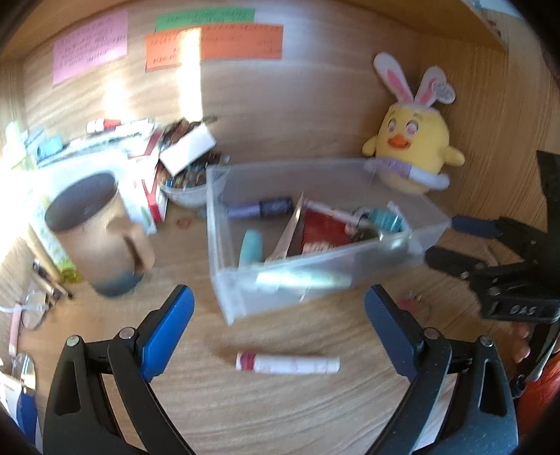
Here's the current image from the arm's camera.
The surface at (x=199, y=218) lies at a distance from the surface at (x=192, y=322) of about 16 centimeters.
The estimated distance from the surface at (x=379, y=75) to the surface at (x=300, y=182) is 29 centimeters.
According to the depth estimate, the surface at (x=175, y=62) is 23 centimeters from the camera.
